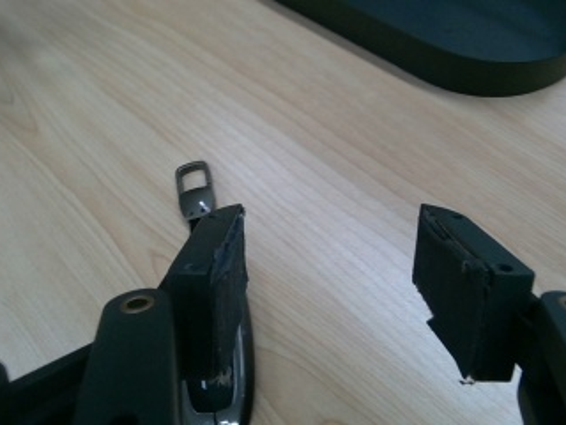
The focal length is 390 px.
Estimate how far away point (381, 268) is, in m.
0.208
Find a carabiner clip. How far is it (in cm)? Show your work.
Location: (198, 197)
Opposite edges: (180, 198), (213, 192)
Apparent span = √((213 − 180)² + (198 − 192)²) = 34 px
True span ≈ 2.0 cm
Distance from the camera = focal length × true span / apparent span = 390 × 2.0 / 34 = 22.9 cm
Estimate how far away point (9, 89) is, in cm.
29.4
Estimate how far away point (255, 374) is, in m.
0.190
